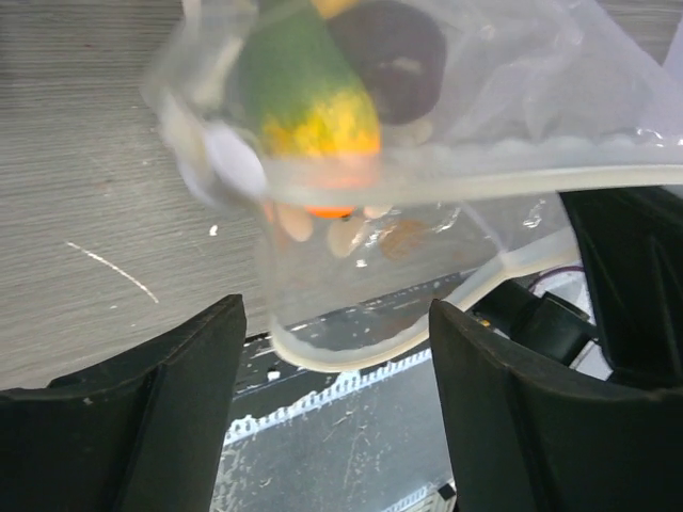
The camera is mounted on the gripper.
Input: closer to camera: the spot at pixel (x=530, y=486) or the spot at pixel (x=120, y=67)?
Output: the spot at pixel (x=530, y=486)
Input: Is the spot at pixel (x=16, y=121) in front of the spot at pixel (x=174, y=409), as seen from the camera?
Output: no
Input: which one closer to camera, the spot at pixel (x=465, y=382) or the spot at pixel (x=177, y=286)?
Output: the spot at pixel (x=465, y=382)
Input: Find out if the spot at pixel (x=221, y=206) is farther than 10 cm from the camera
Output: yes
